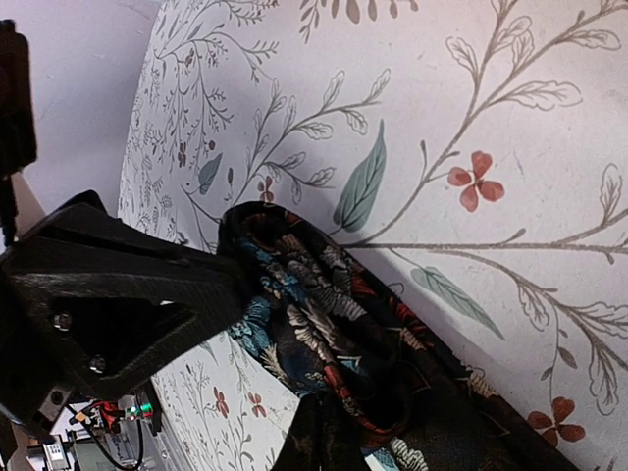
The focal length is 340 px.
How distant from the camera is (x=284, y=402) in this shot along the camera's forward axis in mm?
132

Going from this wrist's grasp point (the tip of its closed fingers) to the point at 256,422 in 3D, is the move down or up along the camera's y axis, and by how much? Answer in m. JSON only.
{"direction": "down", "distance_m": 0.044}

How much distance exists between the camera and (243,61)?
0.502ft

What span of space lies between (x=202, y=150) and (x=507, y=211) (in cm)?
16.9

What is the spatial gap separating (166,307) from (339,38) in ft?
0.374

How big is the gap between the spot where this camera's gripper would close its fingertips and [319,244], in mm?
50

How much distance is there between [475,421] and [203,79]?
8.64 inches

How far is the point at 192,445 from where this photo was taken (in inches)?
9.22

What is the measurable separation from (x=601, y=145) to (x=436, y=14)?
57 mm

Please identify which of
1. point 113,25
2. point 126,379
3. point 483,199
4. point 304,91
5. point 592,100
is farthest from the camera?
point 113,25

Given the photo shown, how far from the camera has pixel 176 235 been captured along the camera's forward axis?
222 mm

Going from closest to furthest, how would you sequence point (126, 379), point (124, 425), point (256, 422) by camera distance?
point (126, 379), point (256, 422), point (124, 425)

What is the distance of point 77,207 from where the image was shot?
0.107m

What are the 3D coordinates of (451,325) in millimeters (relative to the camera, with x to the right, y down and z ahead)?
(35, 23, 78)

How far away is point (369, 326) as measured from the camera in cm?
8.3

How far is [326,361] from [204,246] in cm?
12.6

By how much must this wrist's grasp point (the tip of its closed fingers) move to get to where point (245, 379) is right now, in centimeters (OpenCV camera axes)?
(-3.7, 2.1, 6.2)

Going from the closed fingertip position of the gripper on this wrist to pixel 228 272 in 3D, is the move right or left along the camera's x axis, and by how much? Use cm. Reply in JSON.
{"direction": "left", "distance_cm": 2.6}

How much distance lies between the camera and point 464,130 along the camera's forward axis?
0.075 m

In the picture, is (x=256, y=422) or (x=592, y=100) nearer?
(x=592, y=100)

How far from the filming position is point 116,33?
34.9 centimetres

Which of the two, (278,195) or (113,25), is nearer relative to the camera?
(278,195)

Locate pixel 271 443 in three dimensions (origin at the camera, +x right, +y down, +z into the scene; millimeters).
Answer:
(-22, 103, 142)

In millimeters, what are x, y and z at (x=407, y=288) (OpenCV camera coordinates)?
(25, 15, 88)

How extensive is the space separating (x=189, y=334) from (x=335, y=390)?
0.046 m

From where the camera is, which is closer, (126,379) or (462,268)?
(462,268)

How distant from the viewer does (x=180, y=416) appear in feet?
0.816
